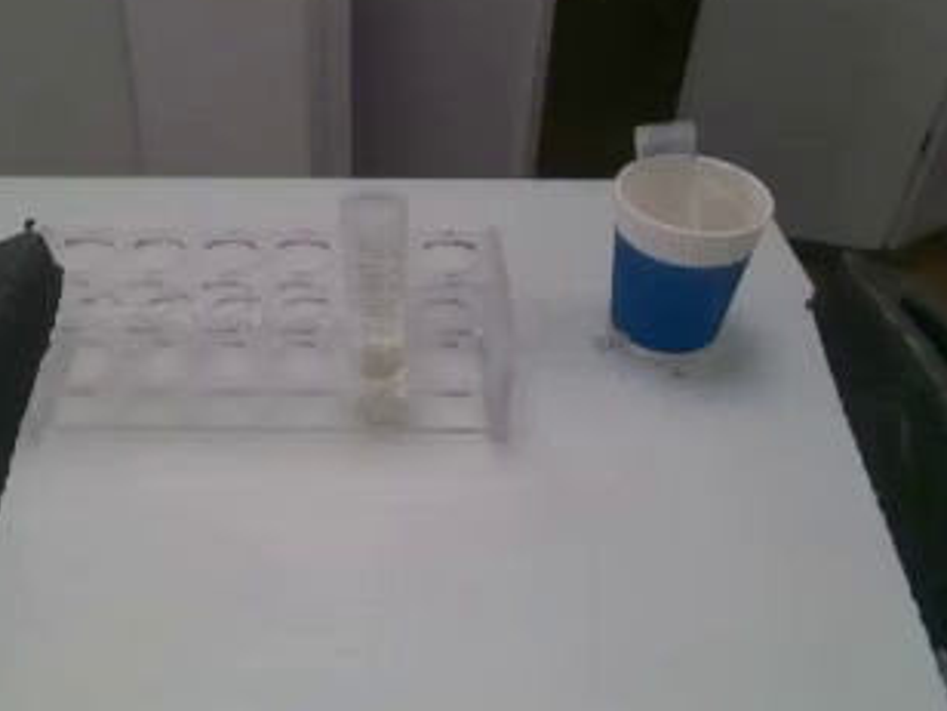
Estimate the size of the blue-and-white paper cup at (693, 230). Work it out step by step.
Physical size ≈ 10.1 cm
Opposite edges: (689, 353), (696, 159)
Apparent size = √((696 - 689)² + (353 - 159)²) = 194 px
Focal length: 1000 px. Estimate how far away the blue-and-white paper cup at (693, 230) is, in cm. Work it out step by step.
Distance = focal length · physical size / apparent size = 1000 · 10.1 / 194 = 52.1 cm
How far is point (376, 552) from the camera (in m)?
0.441
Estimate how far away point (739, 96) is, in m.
1.650
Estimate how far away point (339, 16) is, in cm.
116.3
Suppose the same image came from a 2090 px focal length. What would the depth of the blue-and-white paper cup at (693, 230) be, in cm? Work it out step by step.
Distance = focal length · physical size / apparent size = 2090 · 10.1 / 194 = 108.8 cm
